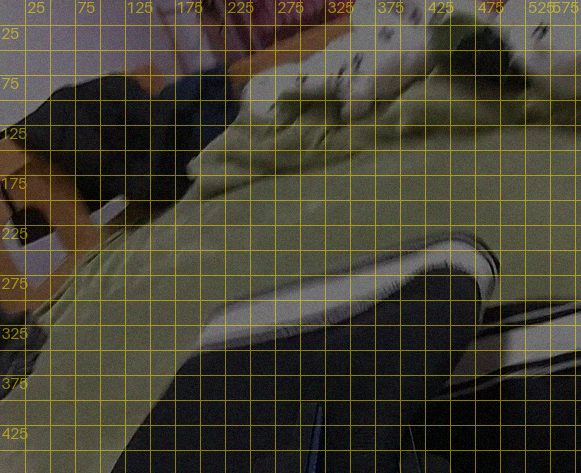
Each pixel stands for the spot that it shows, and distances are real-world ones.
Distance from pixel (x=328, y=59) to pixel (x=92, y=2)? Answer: Looks like 1.894 m.
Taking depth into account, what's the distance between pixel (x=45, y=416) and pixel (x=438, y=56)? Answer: Straight line: 0.803 m.
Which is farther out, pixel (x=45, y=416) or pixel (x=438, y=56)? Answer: Pixel (x=438, y=56), I'd say.
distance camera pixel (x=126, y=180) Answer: I'd say 1.036 m.
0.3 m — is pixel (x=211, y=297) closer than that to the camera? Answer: Nope.
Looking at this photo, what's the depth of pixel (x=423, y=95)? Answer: It's roughly 0.703 m from the lens.
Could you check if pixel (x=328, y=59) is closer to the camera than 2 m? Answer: Yep.
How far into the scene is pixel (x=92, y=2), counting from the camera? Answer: Roughly 1.947 m.
